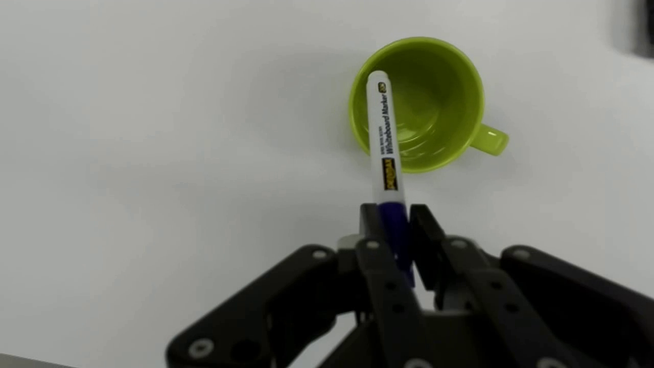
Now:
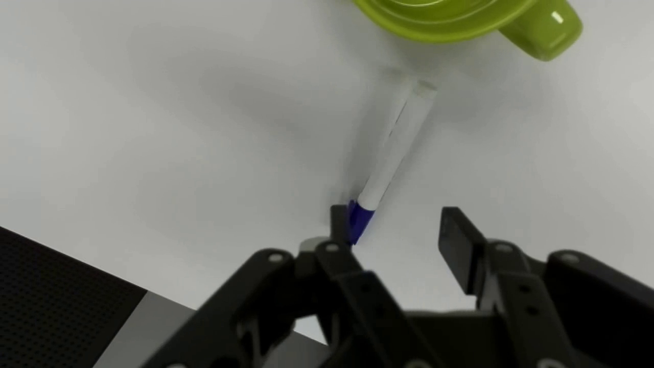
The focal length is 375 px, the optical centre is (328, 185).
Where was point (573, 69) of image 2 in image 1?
[522, 144]
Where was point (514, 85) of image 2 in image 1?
[489, 164]
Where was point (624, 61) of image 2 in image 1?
[552, 130]
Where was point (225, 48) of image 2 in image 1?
[293, 199]
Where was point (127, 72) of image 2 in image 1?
[230, 234]
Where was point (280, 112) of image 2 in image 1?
[338, 228]
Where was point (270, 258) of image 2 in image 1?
on the gripper
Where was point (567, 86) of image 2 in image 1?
[524, 155]
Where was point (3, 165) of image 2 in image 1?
[147, 327]
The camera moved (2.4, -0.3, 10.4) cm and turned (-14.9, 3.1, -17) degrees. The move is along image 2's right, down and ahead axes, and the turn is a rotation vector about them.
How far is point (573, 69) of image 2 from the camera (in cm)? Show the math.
Same point in image 1: (522, 144)
Lens distortion: small
With the camera's turn undone = (522, 144) rotated by (14.9, -3.1, 17) degrees = (523, 103)
Shift in x = 523 - 573 = -50 px
Pixels from centre = 523 - 328 = 195 px
Depth = (focal length × move right - pixels from centre × move ahead) / shift = (375 × 2.4 - 195 × 10.4) / (-50) = (900 - 2028) / (-50) = -1128 / (-50) = 22.6 cm
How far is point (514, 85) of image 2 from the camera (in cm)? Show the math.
Same point in image 1: (489, 164)
Lens distortion: small
With the camera's turn undone = (489, 164) rotated by (14.9, -3.1, 17) degrees = (484, 112)
Shift in x = 484 - 514 = -30 px
Pixels from centre = 484 - 328 = 156 px
Depth = (focal length × move right - pixels from centre × move ahead) / shift = (375 × 2.4 - 156 × 10.4) / (-30) = (900 - 1622.4) / (-30) = -722.4 / (-30) = 24.1 cm
